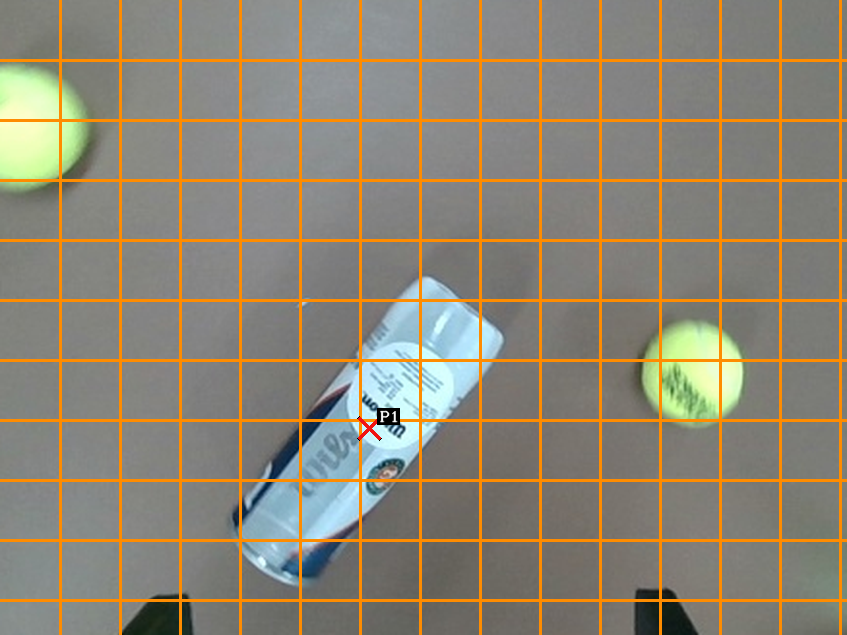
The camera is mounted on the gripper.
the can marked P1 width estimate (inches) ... 3
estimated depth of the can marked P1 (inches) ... 18
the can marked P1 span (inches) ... 8
